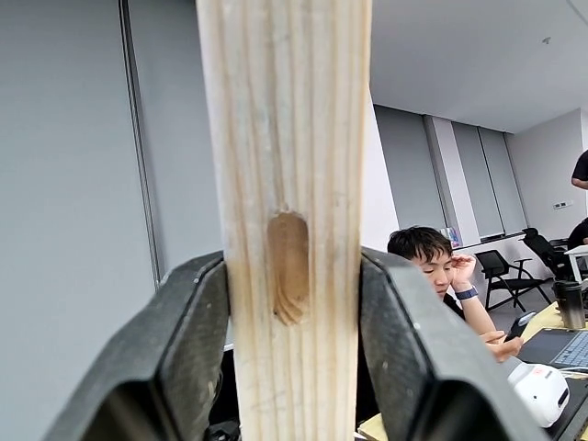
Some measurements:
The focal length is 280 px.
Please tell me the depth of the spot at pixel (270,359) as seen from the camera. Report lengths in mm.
90 millimeters
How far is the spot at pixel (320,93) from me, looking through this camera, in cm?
7.2 centimeters
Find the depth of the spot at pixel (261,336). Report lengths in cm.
8.7 centimeters
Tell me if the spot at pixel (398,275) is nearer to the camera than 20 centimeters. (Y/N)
Y
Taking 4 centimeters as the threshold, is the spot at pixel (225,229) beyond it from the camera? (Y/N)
Y
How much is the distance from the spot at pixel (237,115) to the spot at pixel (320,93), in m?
0.022 meters
